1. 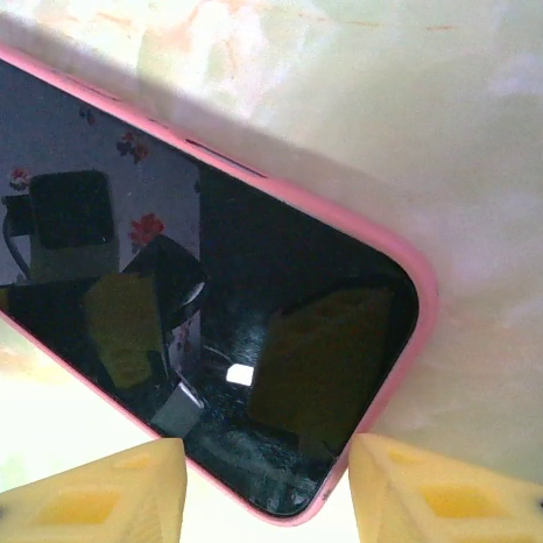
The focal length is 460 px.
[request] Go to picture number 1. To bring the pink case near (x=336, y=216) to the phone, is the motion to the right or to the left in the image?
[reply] left
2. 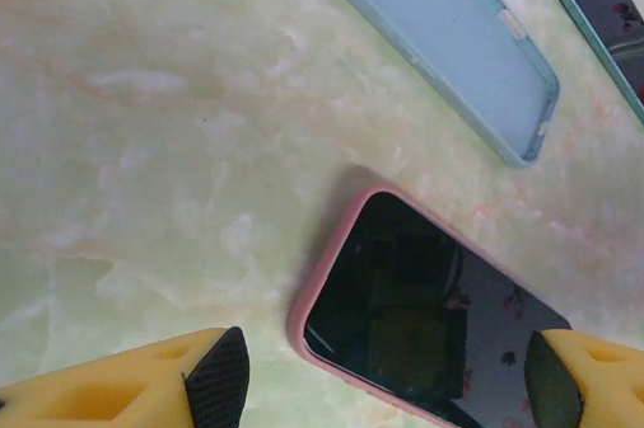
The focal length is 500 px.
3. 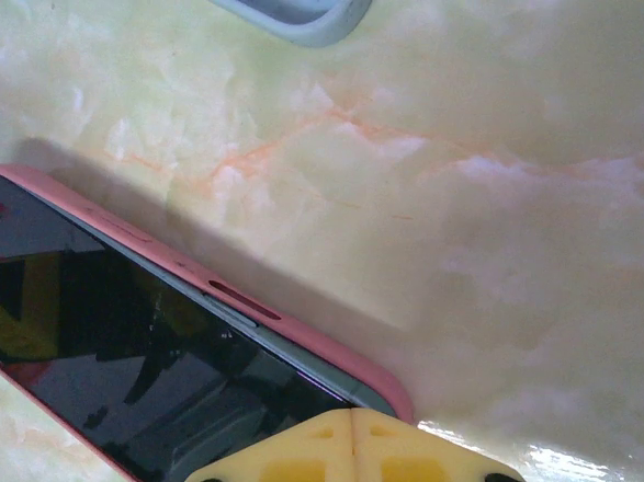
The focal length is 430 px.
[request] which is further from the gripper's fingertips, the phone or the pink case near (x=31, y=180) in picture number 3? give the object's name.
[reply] the pink case
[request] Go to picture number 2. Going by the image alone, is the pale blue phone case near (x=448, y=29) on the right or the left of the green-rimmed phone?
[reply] left
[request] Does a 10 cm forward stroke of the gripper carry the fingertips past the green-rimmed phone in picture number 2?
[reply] no
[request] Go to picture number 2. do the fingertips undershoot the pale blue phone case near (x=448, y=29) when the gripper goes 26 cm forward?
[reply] no
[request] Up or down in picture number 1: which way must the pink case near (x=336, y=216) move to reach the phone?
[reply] down
